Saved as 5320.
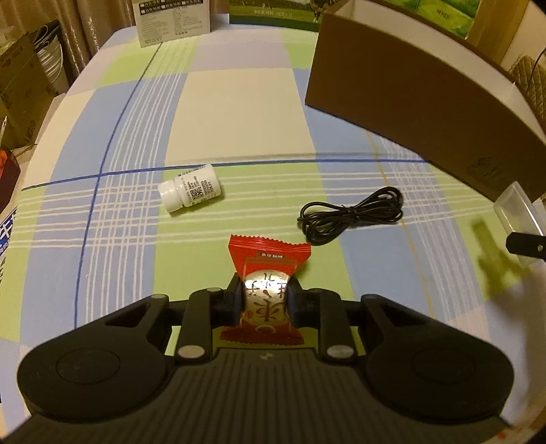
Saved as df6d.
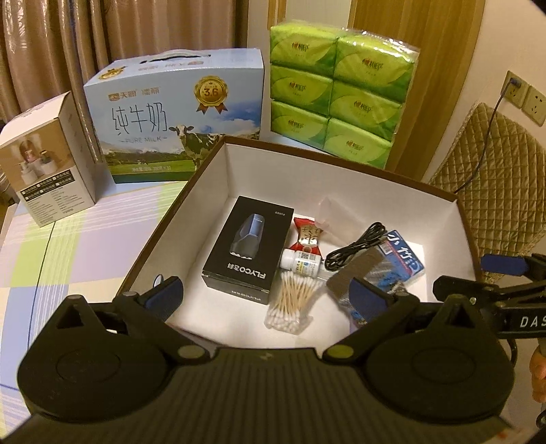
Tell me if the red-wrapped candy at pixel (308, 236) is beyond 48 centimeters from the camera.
no
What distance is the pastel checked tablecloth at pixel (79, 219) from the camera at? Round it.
36 centimeters
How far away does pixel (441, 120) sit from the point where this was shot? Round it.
66 centimeters
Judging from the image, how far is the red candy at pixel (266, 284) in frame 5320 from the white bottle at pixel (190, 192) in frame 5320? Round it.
10 centimeters
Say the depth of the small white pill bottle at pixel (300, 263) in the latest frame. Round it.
30 centimeters
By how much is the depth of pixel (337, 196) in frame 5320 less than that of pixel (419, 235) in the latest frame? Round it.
13 centimeters
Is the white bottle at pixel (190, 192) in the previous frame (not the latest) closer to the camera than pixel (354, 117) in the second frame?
yes
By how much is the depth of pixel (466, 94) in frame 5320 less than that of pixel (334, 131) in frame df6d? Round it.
30 centimeters
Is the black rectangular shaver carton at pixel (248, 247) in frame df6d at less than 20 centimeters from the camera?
no
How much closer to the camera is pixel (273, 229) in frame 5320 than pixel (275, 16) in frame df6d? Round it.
41 centimeters
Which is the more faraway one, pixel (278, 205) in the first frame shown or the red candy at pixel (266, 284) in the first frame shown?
pixel (278, 205) in the first frame shown
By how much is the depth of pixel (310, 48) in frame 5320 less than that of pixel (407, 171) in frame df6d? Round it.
44 centimeters
